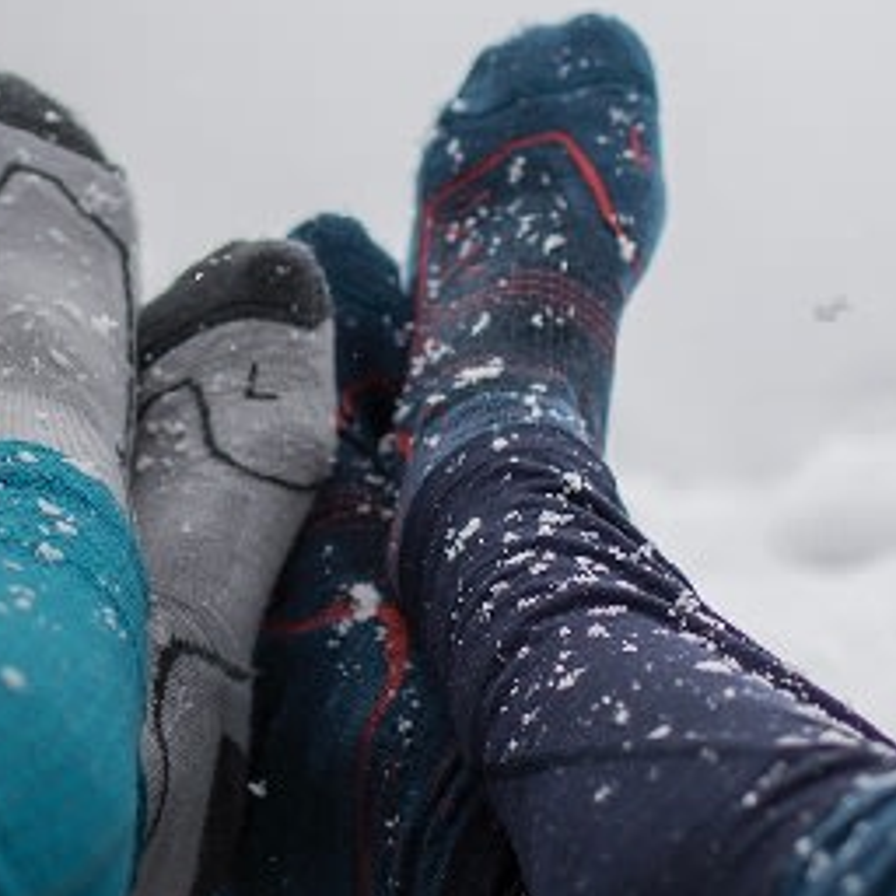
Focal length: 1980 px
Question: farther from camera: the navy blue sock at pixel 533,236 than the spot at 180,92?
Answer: no

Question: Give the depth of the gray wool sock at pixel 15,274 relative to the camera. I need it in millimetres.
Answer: roughly 813 mm

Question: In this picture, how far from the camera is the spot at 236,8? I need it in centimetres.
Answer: roughly 124 cm

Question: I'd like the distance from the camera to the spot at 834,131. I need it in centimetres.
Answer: roughly 121 cm

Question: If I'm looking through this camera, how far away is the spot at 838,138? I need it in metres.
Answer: roughly 1.21 m

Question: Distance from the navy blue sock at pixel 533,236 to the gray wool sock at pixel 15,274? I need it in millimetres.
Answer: roughly 229 mm

